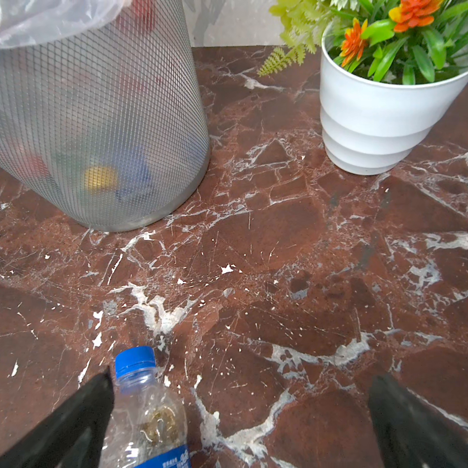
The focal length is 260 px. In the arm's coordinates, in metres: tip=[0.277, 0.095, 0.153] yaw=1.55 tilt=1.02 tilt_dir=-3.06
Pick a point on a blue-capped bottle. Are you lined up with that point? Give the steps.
Blue-capped bottle: pixel (146, 429)
Where the gripper would land if it went straight down: (261, 397)
Gap right in the picture ~ -0.075 m
Gap up in the picture ~ -0.019 m
Picture right, in the arm's axes = (cos(yaw), sin(yaw)) = (cos(1.55), sin(1.55)) = (0.021, 1.000)
Picture up, in the arm's axes = (-sin(yaw), cos(yaw)) = (-1.000, 0.021)
Move = gap right * picture right + gap up * picture up = -0.075 * (0.021, 1.000) + (-0.019) * (-1.000, 0.021) = (0.017, -0.075) m
New position = tip + move = (0.277, 0.095) + (0.017, -0.075) = (0.294, 0.020) m
Distance to move = sqrt(0.017**2 + (-0.075)**2) = 0.077 m
Lined up (within 0.02 m)? 0.077 >= 0.02, so no
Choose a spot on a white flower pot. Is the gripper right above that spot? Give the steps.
White flower pot: pixel (378, 119)
Where the gripper would land if it went straight down: (261, 397)
Gap right in the picture ~ 0.116 m
Gap up in the picture ~ 0.191 m
Picture right, in the arm's axes = (cos(yaw), sin(yaw)) = (cos(1.55), sin(1.55)) = (0.021, 1.000)
Picture up, in the arm's axes = (-sin(yaw), cos(yaw)) = (-1.000, 0.021)
Move = gap right * picture right + gap up * picture up = 0.116 * (0.021, 1.000) + 0.191 * (-1.000, 0.021) = (-0.189, 0.120) m
New position = tip + move = (0.277, 0.095) + (-0.189, 0.120) = (0.088, 0.215) m
Distance to move = sqrt((-0.189)**2 + 0.120**2) = 0.224 m
Lined up (within 0.02 m)? 0.224 >= 0.02, so no
